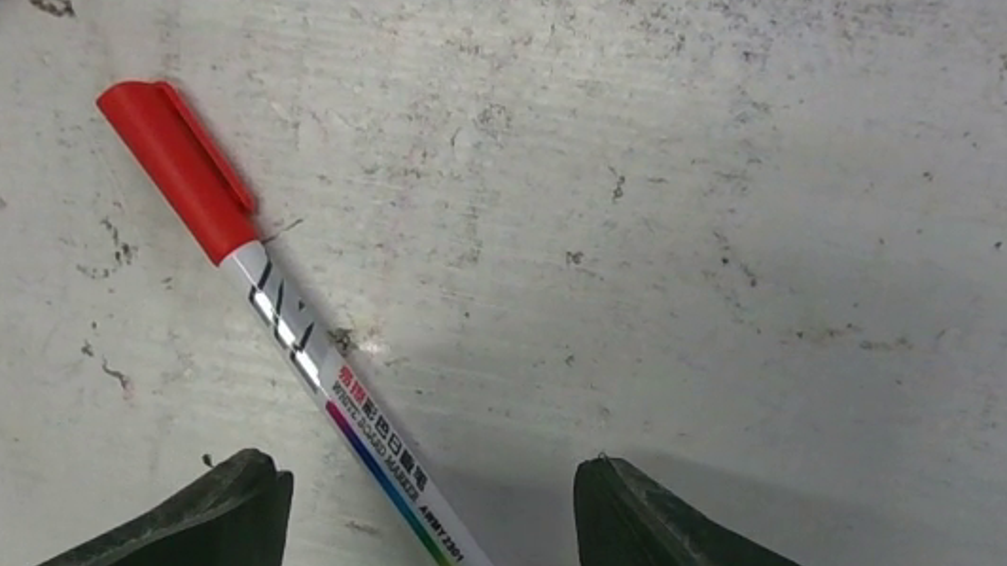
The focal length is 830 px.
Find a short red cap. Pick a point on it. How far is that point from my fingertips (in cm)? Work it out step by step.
Where the fingertips would meet: at (427, 465), depth ≈ 14.9 cm
Short red cap: at (152, 118), depth ≈ 16.6 cm
Ahead = object depth − fingertip depth = 16.6 − 14.9 = 1.7 cm
Right of the fingertips ≈ -5.6 cm
Down from the fingertips ≈ -6.8 cm
Distance = √(ahead² + right² + down²) = √(1.7² + (-5.6)² + (-6.8)²) = 9.0 cm
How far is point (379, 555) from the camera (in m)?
0.183
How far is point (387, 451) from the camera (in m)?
0.173
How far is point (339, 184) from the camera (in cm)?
16.9
